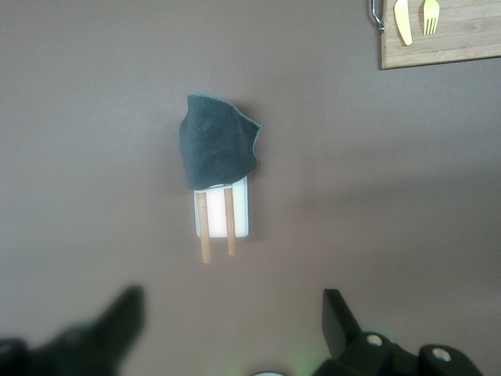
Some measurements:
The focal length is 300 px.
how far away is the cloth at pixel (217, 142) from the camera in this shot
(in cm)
47.0 centimeters
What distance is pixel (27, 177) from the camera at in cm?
60.4 centimeters
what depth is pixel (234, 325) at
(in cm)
65.9 centimeters
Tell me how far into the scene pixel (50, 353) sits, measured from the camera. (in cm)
10.2 centimeters
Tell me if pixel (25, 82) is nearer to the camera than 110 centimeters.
Yes
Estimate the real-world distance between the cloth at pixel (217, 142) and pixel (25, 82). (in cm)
41.1 centimeters
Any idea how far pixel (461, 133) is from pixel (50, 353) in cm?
68.2 centimeters
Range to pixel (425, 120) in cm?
56.9 centimeters
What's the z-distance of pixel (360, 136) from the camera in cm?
57.7 centimeters
